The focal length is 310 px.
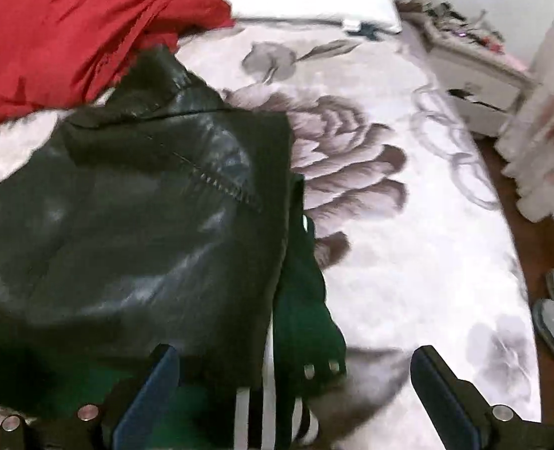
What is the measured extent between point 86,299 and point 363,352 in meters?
0.322

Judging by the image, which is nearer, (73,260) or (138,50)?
(73,260)

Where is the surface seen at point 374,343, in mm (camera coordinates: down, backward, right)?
(152, -362, 126)

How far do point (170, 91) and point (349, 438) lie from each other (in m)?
0.441

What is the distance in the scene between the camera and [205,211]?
24.4cm

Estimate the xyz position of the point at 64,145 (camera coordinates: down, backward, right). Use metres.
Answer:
(-0.086, -0.250, -0.214)

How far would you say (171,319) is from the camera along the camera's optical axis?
0.210 metres

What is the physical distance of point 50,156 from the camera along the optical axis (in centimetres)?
24.4

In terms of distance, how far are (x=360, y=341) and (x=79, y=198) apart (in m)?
0.357

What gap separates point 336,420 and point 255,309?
0.214 m

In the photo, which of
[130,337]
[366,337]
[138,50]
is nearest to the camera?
[130,337]

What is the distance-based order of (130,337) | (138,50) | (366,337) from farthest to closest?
(138,50)
(366,337)
(130,337)

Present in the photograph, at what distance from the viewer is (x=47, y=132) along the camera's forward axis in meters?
0.546

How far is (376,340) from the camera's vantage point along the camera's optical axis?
1.189ft

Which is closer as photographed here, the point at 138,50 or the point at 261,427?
the point at 261,427

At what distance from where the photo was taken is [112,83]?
0.627 m

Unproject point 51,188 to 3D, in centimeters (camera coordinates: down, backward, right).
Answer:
(-4.0, -23.2, -21.2)

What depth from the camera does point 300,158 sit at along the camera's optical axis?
0.491 meters

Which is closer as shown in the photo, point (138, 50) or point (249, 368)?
point (249, 368)

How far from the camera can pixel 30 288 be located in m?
0.194

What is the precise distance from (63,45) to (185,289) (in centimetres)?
71.1

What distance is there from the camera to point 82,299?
0.198 metres

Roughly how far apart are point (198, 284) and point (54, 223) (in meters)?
0.148
